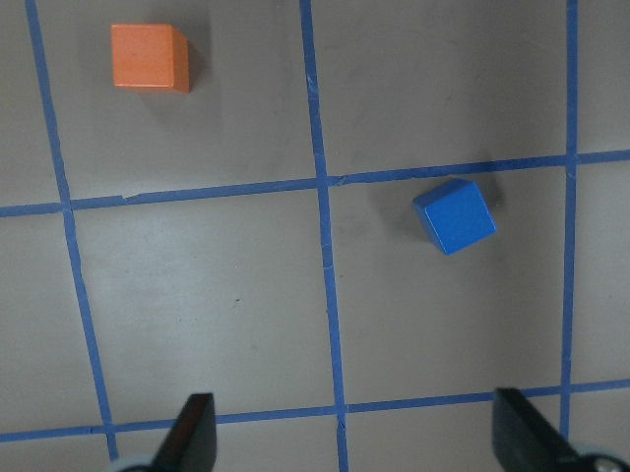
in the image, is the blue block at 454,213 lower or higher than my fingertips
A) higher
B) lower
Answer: A) higher
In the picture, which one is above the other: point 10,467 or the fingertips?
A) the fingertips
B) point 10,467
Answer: A) the fingertips
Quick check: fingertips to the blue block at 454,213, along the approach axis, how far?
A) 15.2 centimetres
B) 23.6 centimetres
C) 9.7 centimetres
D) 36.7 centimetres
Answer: B) 23.6 centimetres
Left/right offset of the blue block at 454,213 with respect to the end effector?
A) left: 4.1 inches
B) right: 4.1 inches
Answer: B) right: 4.1 inches
